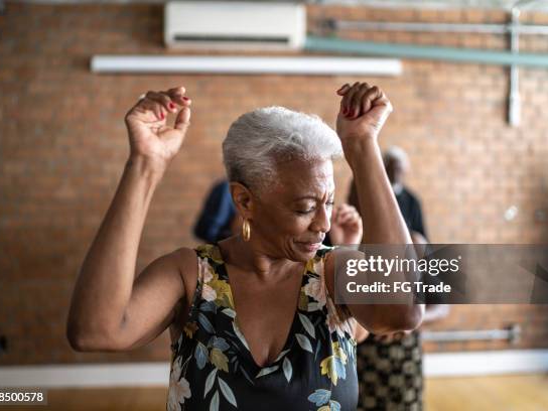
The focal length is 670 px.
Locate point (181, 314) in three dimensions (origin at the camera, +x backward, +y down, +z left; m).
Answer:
(-1.27, 0.21, 0.18)

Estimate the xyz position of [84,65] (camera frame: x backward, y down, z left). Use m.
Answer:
(-4.92, -1.03, 1.40)

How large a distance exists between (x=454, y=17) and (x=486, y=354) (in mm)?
2610

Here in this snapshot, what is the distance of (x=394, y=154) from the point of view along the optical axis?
4.18 m

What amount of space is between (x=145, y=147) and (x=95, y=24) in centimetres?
417

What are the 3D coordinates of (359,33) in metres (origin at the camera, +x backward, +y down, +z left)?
(-5.07, -1.31, -0.65)

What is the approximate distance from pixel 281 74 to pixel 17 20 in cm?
196

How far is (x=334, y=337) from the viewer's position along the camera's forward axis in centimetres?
124

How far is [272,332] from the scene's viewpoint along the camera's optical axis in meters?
1.24

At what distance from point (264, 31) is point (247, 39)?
0.46 feet

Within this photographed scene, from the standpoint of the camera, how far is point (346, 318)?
4.17 ft

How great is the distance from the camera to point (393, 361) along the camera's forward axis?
2.19 metres

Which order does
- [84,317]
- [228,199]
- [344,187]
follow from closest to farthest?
[84,317]
[228,199]
[344,187]

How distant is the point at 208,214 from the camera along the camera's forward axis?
11.9 feet

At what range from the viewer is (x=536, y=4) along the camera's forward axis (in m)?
5.06

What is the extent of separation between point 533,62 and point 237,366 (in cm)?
461

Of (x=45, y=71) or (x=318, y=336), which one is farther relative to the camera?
(x=45, y=71)

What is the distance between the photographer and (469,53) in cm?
504

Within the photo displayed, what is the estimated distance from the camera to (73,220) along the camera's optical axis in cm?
489

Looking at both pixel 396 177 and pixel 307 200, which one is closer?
pixel 307 200

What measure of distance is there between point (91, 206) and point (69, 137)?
0.53 meters

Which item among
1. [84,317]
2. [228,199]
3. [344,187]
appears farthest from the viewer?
[344,187]
